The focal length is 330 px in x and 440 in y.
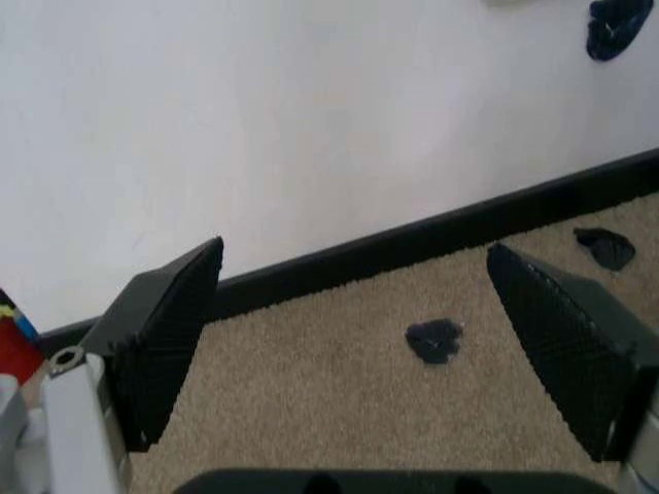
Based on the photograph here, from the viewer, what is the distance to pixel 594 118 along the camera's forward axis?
38.5 centimetres

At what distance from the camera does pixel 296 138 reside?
1.211 ft

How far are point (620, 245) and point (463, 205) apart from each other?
0.595 ft

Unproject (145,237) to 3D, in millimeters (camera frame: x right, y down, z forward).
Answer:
(-229, -11, 414)

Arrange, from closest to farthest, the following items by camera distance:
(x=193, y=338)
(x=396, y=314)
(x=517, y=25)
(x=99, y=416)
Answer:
(x=99, y=416)
(x=193, y=338)
(x=517, y=25)
(x=396, y=314)

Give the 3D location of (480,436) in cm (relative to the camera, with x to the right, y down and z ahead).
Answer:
(14.2, 13.2, 31.2)

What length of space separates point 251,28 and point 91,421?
1.037 ft

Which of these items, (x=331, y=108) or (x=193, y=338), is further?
(x=331, y=108)

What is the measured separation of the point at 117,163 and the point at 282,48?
20.9 cm

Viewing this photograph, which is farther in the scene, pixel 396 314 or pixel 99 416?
pixel 396 314

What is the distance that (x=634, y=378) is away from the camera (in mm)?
69

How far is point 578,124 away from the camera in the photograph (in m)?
0.386

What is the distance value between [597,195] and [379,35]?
12.74 inches

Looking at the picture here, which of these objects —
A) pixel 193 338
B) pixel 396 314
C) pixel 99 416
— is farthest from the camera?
pixel 396 314

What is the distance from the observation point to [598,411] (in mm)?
76

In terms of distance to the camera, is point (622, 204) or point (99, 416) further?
point (622, 204)

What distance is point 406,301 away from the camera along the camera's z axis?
42.0cm

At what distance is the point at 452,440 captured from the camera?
31.5 centimetres

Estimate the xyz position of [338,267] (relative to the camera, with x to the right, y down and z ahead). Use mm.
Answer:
(13, 18, 445)

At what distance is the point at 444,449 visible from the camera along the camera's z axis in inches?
12.25

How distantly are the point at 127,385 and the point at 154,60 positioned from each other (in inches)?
12.79

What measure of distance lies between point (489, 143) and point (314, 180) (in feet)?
0.678

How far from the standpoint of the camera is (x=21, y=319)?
1.555 feet
